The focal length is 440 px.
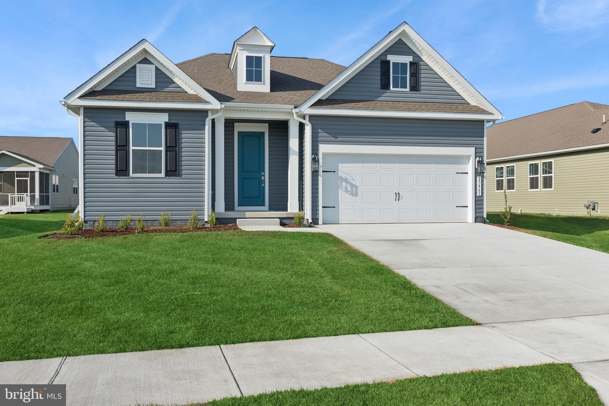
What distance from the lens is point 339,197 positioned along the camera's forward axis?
13281mm

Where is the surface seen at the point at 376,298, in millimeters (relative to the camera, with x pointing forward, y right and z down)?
(6156, 1003, 1318)

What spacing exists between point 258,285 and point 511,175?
20.8 m

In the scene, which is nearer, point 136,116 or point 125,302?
point 125,302

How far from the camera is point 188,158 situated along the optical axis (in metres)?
12.6

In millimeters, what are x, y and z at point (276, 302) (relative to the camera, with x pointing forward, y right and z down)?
(5770, -369, 1297)

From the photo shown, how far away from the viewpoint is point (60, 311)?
17.3 ft

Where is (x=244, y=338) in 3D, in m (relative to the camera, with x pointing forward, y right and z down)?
(4.60, -0.62, 1.40)

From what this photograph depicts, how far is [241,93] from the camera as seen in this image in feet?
45.2

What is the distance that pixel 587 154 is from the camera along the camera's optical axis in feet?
63.1

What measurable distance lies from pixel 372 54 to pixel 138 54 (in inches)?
264

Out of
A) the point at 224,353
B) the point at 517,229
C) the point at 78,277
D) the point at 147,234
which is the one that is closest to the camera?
the point at 224,353

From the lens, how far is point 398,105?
13.5 m

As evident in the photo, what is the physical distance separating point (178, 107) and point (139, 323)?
857 centimetres

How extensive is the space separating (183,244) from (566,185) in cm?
1822

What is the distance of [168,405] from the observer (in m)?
3.15

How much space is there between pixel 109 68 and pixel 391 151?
8.30 m

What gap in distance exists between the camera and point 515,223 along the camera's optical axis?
15805mm

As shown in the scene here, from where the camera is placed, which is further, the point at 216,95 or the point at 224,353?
the point at 216,95

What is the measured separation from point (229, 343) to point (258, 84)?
11000mm

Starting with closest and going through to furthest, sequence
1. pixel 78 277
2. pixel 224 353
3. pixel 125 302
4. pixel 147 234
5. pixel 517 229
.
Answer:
pixel 224 353 < pixel 125 302 < pixel 78 277 < pixel 147 234 < pixel 517 229

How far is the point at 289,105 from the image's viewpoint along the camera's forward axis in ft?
42.7
